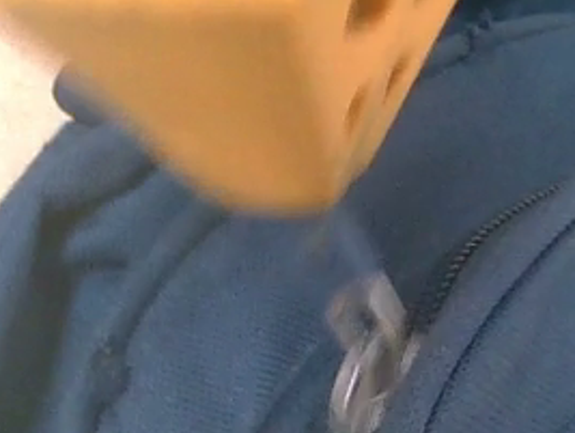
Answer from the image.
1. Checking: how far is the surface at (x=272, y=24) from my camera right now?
about 6.5 centimetres
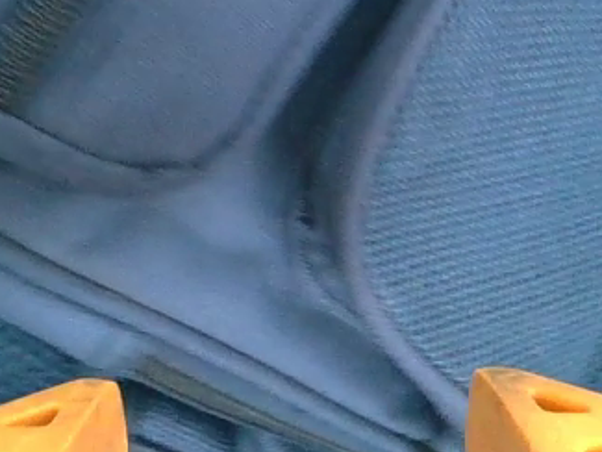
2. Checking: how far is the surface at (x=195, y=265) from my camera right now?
about 13.7 centimetres
